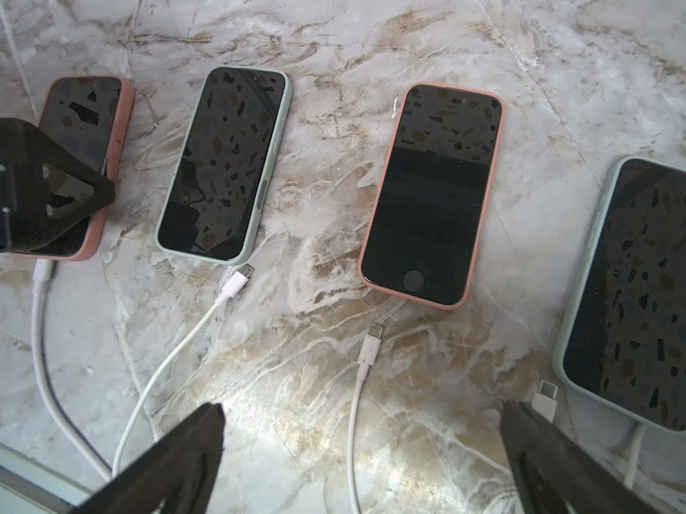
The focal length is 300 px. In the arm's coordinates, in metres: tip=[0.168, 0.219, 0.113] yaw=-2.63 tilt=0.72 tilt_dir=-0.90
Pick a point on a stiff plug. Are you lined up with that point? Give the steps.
Stiff plug: at (43, 270)
Spot straight below the gripper: (389, 373)
Offset right in the image ≈ -0.263 m
Offset up in the image ≈ 0.066 m
Image right, in the arm's axes = (cos(yaw), sin(yaw)) = (cos(-2.63), sin(-2.63)) = (-0.872, -0.490)
Image up, in the arm's axes = (-sin(yaw), cos(yaw)) = (0.490, -0.872)
Move = offset right × image right + offset up × image up = -0.263 × (-0.872, -0.490) + 0.066 × (0.490, -0.872) = (0.262, 0.071) m
New position = tip + move = (0.168, 0.219) + (0.262, 0.071) = (0.430, 0.290) m
Distance to move = √(0.262² + 0.071²) = 0.271 m
Lined up (within 0.02 m)? 0.271 ≥ 0.02, so no
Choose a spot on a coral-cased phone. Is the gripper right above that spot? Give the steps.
Coral-cased phone: at (89, 106)
Spot straight below the gripper: (389, 373)
Offset right in the image ≈ -0.247 m
Offset up in the image ≈ 0.194 m
Image right, in the arm's axes = (cos(yaw), sin(yaw)) = (cos(-2.63), sin(-2.63)) = (-0.872, -0.490)
Image up, in the arm's axes = (-sin(yaw), cos(yaw)) = (0.490, -0.872)
Move = offset right × image right + offset up × image up = -0.247 × (-0.872, -0.490) + 0.194 × (0.490, -0.872) = (0.310, -0.048) m
New position = tip + move = (0.168, 0.219) + (0.310, -0.048) = (0.478, 0.171) m
Distance to move = √(0.310² + (-0.048)²) = 0.314 m
Lined up (within 0.02 m)? 0.314 ≥ 0.02, so no
